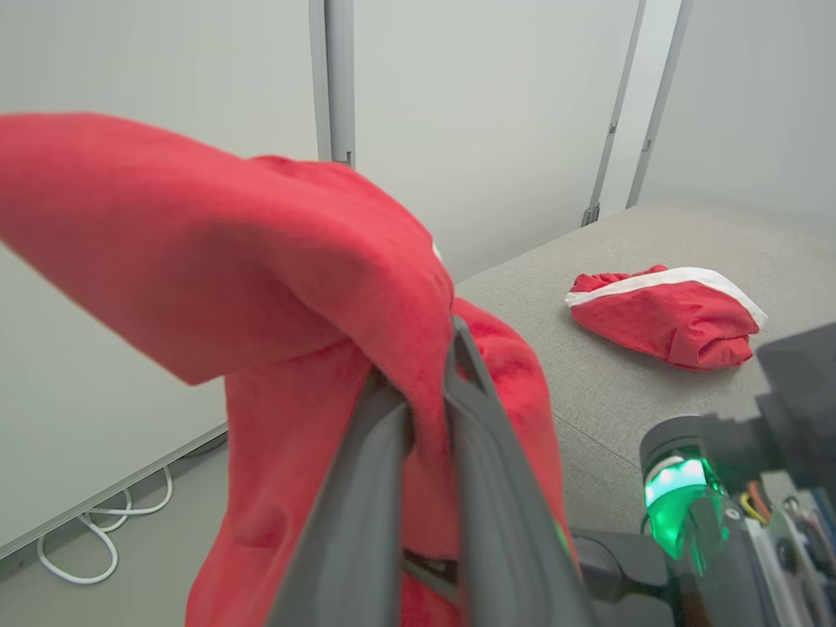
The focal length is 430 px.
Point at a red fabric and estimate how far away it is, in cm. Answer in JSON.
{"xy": [684, 323], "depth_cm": 41.3}
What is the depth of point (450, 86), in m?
0.836
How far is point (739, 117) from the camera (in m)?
1.147
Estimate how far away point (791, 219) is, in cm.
111.9
